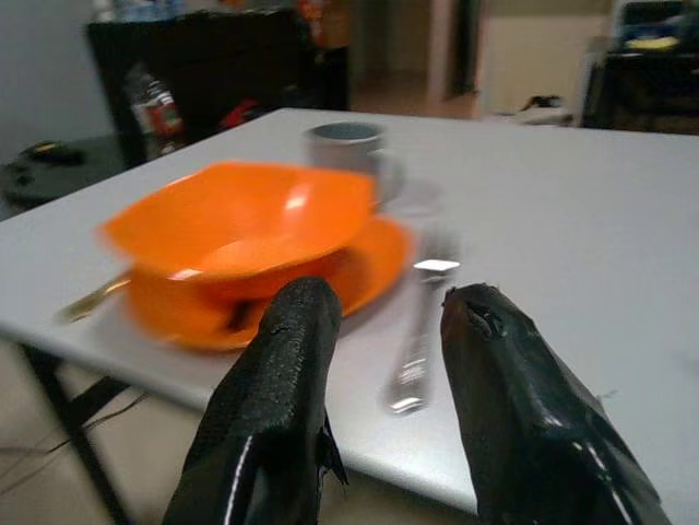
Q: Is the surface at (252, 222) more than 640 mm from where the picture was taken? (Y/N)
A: N.
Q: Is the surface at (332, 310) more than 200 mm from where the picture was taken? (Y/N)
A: N.
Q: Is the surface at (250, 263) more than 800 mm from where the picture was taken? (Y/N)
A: N.
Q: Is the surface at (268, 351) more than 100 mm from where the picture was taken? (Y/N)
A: N.
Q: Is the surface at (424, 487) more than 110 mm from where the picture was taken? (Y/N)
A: Y.
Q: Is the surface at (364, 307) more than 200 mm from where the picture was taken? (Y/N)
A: Y.
